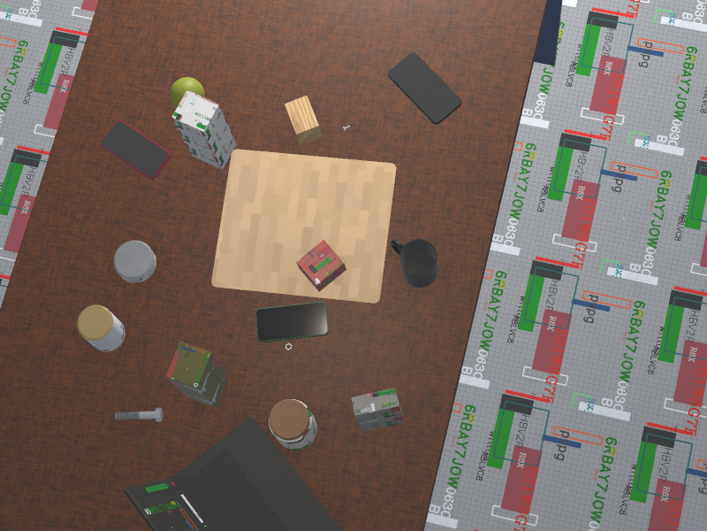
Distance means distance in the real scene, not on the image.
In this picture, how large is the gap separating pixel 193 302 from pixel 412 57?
702 millimetres

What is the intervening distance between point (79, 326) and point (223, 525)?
490 millimetres

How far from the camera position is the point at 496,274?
3810mm

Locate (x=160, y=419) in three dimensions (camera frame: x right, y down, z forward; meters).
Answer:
(-0.390, 0.312, 2.987)

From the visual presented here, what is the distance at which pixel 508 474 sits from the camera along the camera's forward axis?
3666mm

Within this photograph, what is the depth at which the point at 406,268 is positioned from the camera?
9.672 feet

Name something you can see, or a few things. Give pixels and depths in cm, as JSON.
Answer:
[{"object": "jar", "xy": [292, 424], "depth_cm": 285.7}, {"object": "block", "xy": [303, 120], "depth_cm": 308.8}]

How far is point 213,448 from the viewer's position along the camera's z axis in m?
2.967

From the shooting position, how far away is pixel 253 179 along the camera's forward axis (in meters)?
3.131

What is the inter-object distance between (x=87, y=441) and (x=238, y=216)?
0.559 metres

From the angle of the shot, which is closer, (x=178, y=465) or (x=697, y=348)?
(x=178, y=465)

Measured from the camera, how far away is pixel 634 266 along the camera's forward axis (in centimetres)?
378.5

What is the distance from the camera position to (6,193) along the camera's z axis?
398.8 cm

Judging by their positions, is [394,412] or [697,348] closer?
[394,412]

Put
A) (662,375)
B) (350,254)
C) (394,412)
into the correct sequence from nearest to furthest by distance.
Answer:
(394,412), (350,254), (662,375)

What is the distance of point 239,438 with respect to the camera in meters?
2.968

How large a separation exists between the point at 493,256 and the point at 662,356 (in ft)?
1.629

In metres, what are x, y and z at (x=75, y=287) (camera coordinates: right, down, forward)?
(-0.583, 0.045, 3.098)
